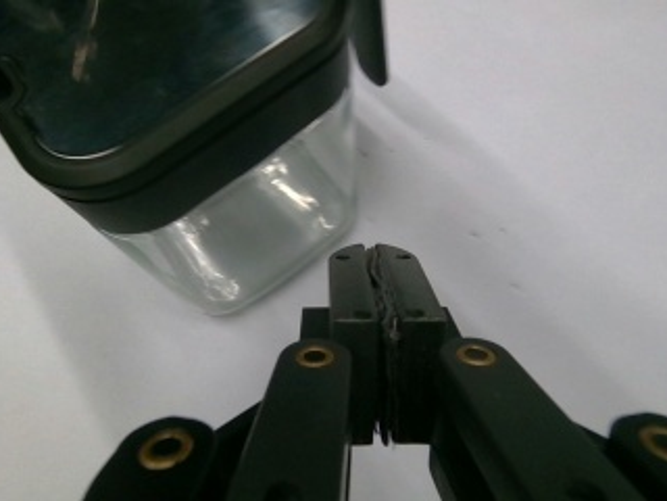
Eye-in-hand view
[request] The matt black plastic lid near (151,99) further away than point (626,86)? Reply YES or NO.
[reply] NO.
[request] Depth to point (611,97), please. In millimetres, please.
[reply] Roughly 181 millimetres.
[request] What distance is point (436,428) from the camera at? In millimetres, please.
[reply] The depth is 75 millimetres.
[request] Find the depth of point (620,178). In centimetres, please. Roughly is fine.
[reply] I'd estimate 17 centimetres.
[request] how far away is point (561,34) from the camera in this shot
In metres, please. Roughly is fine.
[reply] Point (561,34) sits about 0.20 metres away.
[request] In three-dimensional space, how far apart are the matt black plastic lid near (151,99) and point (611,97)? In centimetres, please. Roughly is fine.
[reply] Straight line: 18 centimetres.
